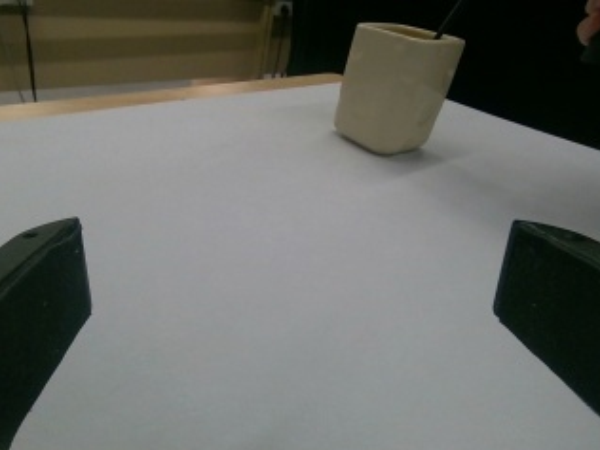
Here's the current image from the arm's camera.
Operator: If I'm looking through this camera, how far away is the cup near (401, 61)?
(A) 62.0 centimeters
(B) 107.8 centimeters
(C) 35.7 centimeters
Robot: (C)
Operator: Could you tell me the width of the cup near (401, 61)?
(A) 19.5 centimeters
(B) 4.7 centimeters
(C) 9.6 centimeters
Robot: (C)
